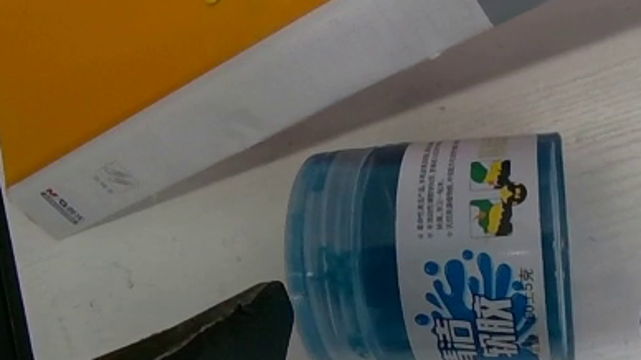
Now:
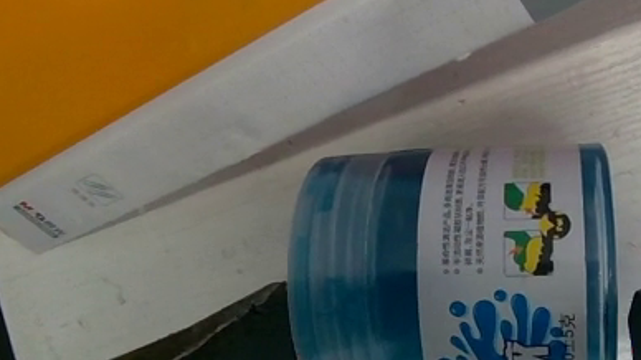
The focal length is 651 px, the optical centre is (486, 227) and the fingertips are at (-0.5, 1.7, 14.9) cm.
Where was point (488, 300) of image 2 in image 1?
[457, 259]
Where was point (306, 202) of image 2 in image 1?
[300, 185]
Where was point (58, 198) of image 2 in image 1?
[81, 185]
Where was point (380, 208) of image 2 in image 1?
[365, 189]
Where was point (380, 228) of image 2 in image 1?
[365, 206]
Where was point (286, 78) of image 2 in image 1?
[285, 74]
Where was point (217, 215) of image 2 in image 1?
[220, 207]
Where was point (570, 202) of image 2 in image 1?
[527, 176]
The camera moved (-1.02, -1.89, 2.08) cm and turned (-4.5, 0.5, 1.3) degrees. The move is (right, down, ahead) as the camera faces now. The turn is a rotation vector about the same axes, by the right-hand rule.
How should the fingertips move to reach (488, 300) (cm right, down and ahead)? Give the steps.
Same point in image 1: (457, 259)
Lens distortion: small
Without the rotation = (457, 259) rotated by (4.5, -0.5, -1.3) degrees = (451, 209)
Disparity in y = 209 - 300 = -91 px
Pixels from centre = 209 - 227 = -18 px
Depth = (focal length * move down - pixels from centre * move ahead) / disparity = (651 * (-1.89) - (-18) * 2.08) / (-91) = (-1230.39 - (-37.44)) / (-91) = -1192.95 / (-91) = 13.1 cm
Right of the camera = (x - centre x) * depth / focal length = (488 - 486) * 13.1 / 651 = 0.0 cm
Down from the camera = (y - centre y) * depth / focal length = (300 - 227) * 13.1 / 651 = 1.5 cm
Offset = (right, down, depth) - fingertips = (0.0, 1.5, 13.1) - (-0.5, 1.7, 14.9) = (0.5, -0.2, -1.8) cm
Would closing now pinch that exact spot? maybe
